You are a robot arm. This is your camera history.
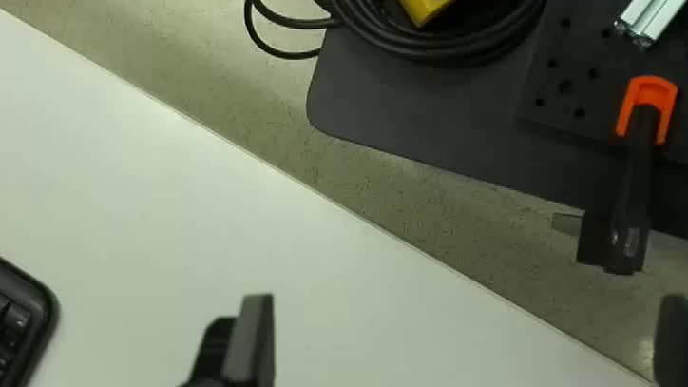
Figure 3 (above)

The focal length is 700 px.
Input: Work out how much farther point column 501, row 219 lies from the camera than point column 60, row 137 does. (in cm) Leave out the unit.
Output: 68.9
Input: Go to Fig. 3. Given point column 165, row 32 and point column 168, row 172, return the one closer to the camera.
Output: point column 168, row 172
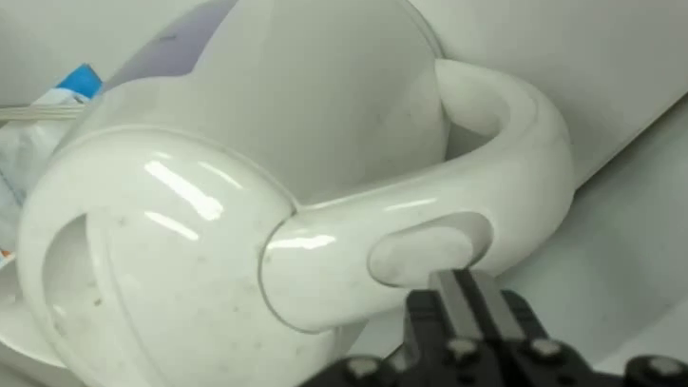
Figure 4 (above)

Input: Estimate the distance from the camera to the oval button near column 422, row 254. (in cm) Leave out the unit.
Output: 19.7
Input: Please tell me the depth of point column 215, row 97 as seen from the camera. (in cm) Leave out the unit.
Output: 22.1
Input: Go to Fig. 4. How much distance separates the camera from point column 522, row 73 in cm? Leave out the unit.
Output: 39.4
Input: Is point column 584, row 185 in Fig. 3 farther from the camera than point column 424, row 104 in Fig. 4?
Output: yes
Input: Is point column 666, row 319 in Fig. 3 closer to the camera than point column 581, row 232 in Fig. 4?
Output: yes
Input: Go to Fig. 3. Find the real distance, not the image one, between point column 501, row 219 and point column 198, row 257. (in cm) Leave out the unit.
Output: 83.8
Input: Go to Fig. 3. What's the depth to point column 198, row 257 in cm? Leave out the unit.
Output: 62.1
